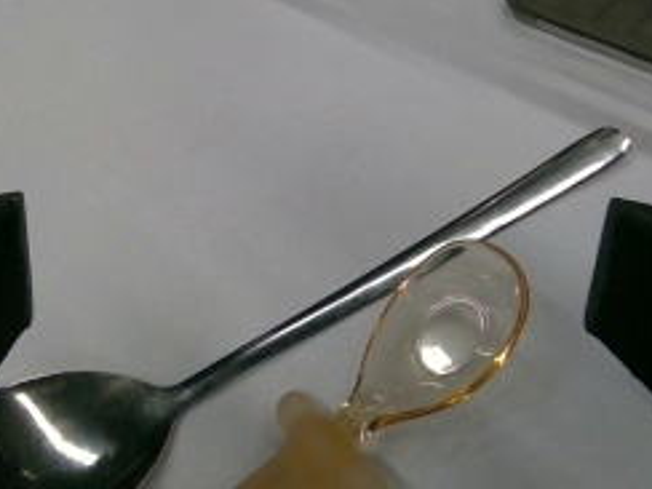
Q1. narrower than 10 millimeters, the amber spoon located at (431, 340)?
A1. no

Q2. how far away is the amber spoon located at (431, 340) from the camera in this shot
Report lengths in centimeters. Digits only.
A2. 13

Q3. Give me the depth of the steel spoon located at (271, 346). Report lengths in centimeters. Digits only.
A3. 14

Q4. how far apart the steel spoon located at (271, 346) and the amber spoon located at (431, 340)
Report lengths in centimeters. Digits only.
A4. 4

